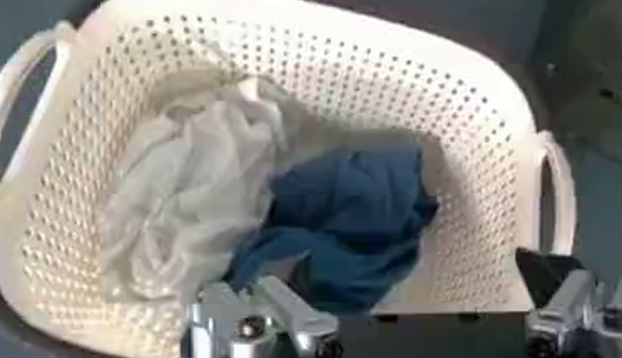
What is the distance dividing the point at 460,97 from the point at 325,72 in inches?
5.49

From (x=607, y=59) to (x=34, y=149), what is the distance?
24.64 inches

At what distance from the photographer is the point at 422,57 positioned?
0.51m

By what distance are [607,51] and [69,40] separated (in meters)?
0.59

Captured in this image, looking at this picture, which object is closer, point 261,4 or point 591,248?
point 261,4

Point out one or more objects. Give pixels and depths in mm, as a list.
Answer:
- crumpled pale cloth (186, 199): 543 mm
- dark blue garment (345, 216): 588 mm

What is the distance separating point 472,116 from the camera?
540mm

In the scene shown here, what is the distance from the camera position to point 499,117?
20.20 inches

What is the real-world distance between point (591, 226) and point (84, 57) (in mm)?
676

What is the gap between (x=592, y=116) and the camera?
732 mm

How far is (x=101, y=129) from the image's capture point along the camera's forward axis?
0.54m

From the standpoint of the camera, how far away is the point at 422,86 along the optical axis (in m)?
0.54

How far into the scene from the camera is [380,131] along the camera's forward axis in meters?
0.62

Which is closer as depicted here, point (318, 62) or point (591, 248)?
point (318, 62)

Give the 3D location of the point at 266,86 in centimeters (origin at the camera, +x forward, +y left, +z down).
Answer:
(58.3, 4.4, -9.7)

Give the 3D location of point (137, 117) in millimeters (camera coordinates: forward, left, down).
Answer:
(579, 169, -62)

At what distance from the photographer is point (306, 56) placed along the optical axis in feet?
1.78
